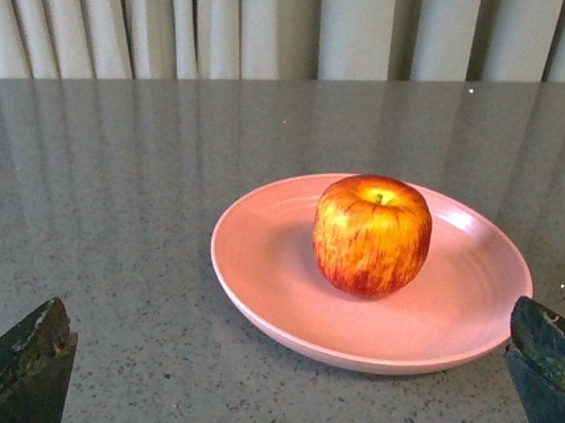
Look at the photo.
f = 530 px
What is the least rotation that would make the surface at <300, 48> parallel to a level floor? 87 deg
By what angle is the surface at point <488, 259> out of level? 38 deg
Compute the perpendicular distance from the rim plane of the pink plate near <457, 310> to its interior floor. 2.3cm
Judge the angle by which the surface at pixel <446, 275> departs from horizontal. 5 deg
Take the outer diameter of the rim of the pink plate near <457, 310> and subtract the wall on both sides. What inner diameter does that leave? 18.7cm
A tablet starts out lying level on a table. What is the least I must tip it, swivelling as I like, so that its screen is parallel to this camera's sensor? 59 deg
